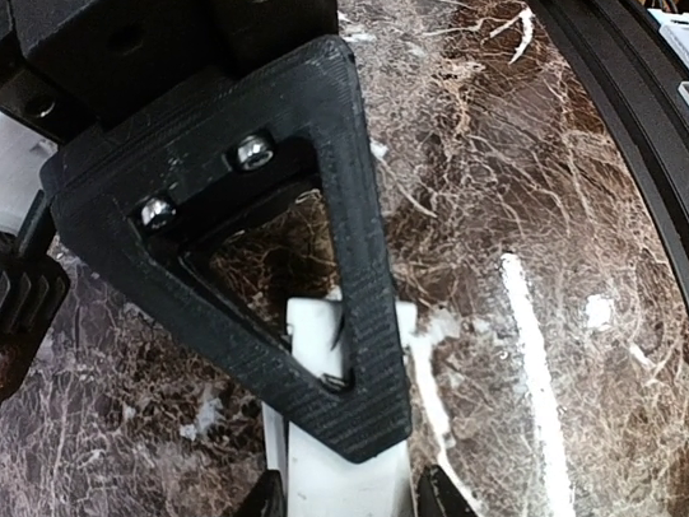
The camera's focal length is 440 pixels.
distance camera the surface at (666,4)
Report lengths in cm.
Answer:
20.3 cm
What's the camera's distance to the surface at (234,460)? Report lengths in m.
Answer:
0.122 m
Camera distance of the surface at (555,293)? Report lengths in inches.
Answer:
5.2 in
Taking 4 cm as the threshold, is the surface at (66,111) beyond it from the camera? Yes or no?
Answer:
Yes
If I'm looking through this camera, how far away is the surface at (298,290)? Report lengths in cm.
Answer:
14.5 cm
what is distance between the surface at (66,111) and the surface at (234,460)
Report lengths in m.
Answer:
0.107 m
